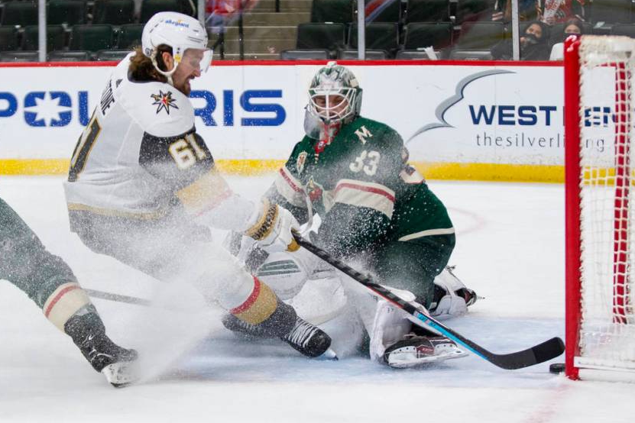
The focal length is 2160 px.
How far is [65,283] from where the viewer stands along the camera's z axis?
5.92 m

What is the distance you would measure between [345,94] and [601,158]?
84 centimetres

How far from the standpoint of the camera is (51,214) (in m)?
11.4

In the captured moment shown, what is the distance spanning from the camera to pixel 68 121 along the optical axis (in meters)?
16.5

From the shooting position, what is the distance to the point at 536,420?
527 cm

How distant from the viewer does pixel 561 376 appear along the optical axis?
6.09m

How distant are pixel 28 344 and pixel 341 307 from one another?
1.03 metres

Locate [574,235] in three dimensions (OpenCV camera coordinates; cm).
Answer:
(71, 7, 592)

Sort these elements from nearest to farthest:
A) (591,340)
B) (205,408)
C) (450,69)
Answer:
(205,408) → (591,340) → (450,69)

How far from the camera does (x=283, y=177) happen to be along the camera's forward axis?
745cm

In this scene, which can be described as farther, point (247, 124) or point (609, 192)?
point (247, 124)

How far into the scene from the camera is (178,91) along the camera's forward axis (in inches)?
244

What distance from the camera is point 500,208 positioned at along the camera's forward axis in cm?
1315

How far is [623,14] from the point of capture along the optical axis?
606 inches

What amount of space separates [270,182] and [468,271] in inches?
57.3

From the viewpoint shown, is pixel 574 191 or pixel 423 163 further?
pixel 423 163

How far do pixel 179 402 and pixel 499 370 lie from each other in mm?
1133

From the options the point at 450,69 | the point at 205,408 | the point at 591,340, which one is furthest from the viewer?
the point at 450,69

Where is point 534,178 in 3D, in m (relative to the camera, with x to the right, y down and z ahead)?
(1.54, -0.24, 15.34)

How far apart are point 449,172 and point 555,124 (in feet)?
3.36

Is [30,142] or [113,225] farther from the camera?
[30,142]

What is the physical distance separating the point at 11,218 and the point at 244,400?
3.06 feet

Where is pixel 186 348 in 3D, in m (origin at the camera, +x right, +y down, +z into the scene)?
(-0.41, 0.43, 6.69)
